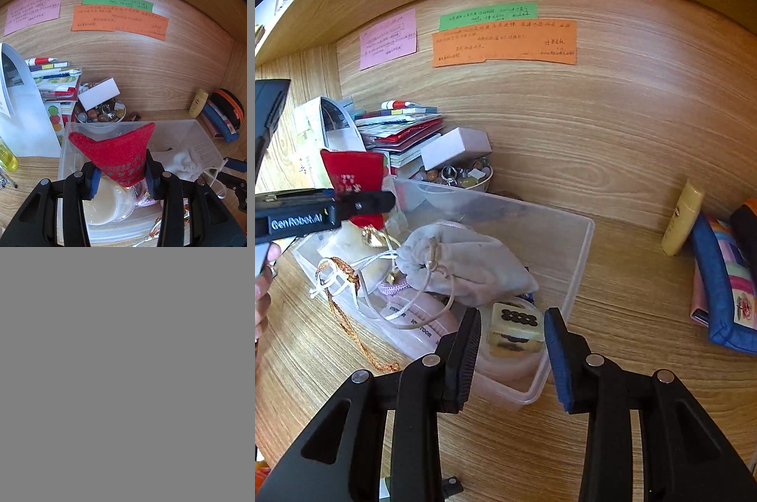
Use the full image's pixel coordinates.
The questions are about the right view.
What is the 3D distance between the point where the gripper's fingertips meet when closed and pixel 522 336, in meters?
0.021

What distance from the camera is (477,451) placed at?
4.93 inches

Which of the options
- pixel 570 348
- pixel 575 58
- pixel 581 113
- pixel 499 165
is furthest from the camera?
pixel 499 165

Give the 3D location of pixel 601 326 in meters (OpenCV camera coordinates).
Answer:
(0.089, 0.071, 0.203)

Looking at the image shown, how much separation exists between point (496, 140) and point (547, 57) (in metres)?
0.143

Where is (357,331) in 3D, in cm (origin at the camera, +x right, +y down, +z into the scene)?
(-15.0, 8.0, 19.7)

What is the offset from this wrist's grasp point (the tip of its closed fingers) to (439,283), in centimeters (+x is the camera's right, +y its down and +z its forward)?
(-4.7, -1.9, 2.0)

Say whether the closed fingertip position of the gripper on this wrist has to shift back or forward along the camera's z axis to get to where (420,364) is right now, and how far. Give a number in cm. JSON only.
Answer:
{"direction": "back", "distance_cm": 5.7}

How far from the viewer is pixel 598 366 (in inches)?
2.67

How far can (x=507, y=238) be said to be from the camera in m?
0.257

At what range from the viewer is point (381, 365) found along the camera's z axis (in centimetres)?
17.0

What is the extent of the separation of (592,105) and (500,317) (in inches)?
10.44

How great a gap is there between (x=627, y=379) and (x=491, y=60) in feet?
1.160

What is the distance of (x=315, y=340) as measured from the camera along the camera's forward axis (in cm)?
18.2

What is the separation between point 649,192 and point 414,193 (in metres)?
0.312

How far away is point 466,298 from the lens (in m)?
0.156

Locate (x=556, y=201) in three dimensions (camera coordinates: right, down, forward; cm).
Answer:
(7.5, -7.5, 34.7)

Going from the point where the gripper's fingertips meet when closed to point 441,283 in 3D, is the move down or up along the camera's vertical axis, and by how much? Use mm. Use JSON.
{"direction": "up", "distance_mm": 19}

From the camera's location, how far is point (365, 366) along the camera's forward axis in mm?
171

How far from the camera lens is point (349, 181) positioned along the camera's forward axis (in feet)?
0.502

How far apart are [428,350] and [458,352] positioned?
0.067m

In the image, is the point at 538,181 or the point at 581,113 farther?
the point at 538,181

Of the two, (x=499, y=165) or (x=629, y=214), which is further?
(x=499, y=165)

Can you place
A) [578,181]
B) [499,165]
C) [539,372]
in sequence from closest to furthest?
[539,372] < [578,181] < [499,165]

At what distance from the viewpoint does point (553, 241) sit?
0.232m

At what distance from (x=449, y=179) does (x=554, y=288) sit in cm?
18.5

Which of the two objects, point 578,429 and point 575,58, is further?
point 575,58
